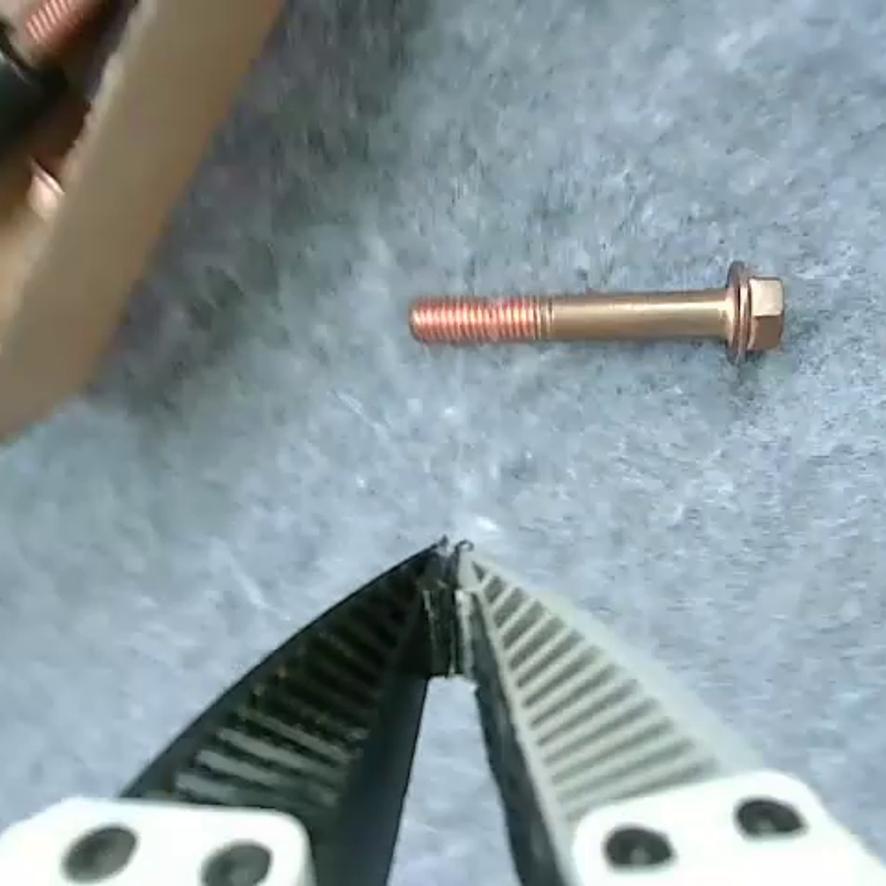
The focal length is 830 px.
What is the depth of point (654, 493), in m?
0.19
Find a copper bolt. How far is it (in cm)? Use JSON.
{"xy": [600, 316], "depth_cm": 17.1}
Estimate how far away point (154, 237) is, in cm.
17.1
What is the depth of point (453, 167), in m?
0.17
